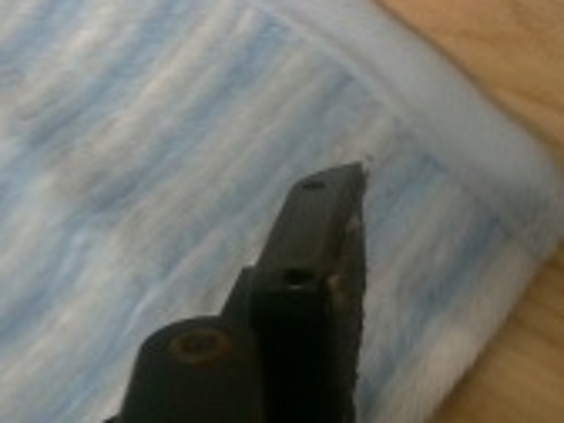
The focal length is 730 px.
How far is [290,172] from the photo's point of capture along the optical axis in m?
0.137

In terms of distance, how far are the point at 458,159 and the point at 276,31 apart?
0.041m

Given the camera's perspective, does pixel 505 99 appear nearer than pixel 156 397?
No

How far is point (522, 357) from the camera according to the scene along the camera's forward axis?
0.127m

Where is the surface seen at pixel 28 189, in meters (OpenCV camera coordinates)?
(-0.047, -0.004, 0.149)

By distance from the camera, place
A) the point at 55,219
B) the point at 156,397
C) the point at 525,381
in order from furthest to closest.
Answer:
the point at 55,219 > the point at 525,381 > the point at 156,397

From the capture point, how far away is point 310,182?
97mm

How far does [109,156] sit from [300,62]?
4.0 cm

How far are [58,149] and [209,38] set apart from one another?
3.6 centimetres

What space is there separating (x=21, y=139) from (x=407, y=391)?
0.087 m

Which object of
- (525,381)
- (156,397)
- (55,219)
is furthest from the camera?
(55,219)

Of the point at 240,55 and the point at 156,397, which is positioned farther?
the point at 240,55

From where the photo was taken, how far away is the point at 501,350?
0.128 m

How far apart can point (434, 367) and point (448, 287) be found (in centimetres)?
1.5

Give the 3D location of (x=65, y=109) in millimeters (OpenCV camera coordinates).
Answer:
(-40, -20, 147)

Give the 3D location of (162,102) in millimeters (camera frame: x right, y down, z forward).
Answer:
(-22, -21, 142)

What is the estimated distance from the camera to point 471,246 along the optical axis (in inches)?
5.09

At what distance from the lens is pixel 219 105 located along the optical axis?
140 millimetres

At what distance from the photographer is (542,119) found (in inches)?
4.96

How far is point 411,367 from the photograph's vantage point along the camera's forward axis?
0.132 metres

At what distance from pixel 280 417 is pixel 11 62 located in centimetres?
10.0

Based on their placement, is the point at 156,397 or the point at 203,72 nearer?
the point at 156,397

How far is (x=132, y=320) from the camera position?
0.144 meters
